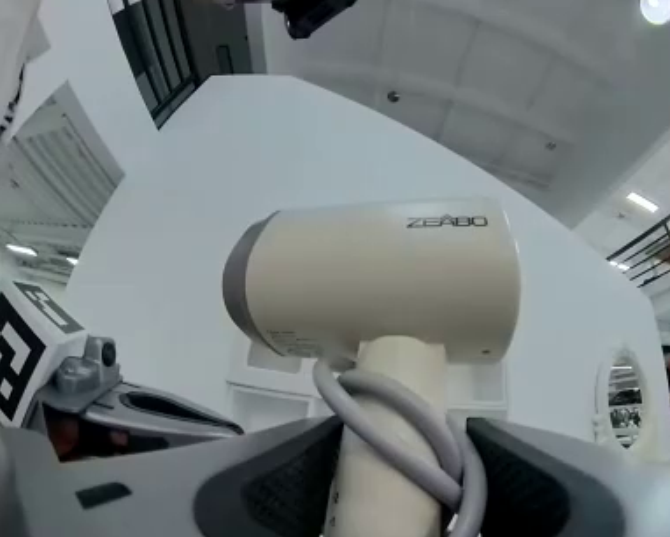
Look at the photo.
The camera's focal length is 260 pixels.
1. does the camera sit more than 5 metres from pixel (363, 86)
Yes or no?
No.
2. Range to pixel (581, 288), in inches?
It's roughly 46.6 inches from the lens.
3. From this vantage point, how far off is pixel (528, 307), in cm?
Estimated at 113.8 centimetres.
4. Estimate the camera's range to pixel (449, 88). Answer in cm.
Depth: 349.6 centimetres.
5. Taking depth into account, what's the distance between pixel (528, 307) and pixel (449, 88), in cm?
Estimated: 391.2 centimetres.
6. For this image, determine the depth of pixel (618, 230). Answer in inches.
I'd say 125.7 inches.
